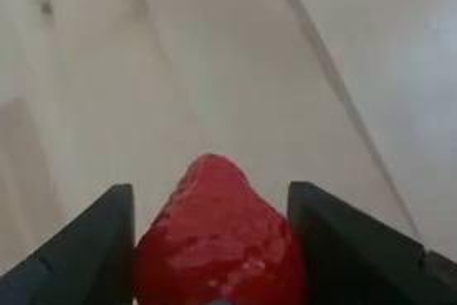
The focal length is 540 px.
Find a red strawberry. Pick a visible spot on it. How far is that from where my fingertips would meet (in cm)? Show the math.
Where the fingertips would meet: pixel (213, 203), depth ≈ 10.9 cm
Red strawberry: pixel (219, 254), depth ≈ 8.4 cm
Forward = object depth − fingertip depth = 8.4 − 10.9 = -2.5 cm
Right of the fingertips ≈ -0.2 cm
Down from the fingertips ≈ 0.4 cm
Total distance = √(forward² + right² + down²) = √((-2.5)² + (-0.2)² + 0.4²) = 2.5 cm
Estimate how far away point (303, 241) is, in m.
0.093
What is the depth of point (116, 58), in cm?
17.8
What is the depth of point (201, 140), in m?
0.163
